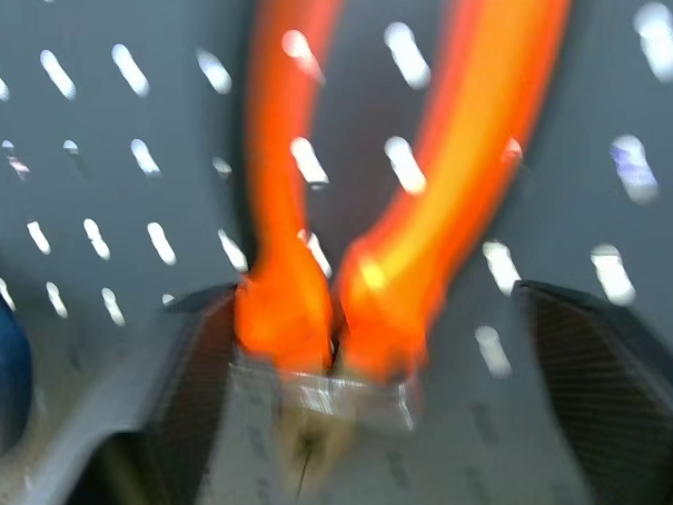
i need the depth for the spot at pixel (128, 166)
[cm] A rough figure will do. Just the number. 13
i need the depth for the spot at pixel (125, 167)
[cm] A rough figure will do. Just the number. 13
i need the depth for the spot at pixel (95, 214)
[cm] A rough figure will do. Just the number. 13
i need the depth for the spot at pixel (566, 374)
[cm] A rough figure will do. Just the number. 8
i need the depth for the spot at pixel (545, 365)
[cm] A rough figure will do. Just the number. 9
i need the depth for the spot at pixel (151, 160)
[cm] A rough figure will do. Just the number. 12
